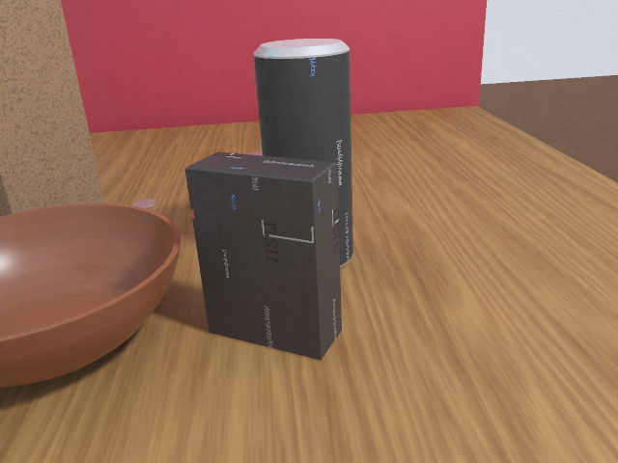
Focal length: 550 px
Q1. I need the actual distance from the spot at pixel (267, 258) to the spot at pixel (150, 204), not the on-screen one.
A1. About 242 mm.

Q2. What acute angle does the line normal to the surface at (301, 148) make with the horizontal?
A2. About 0°.

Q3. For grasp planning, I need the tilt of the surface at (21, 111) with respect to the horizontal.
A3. About 90°.

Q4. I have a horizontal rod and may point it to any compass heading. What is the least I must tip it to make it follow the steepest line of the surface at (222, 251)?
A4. About 90°.

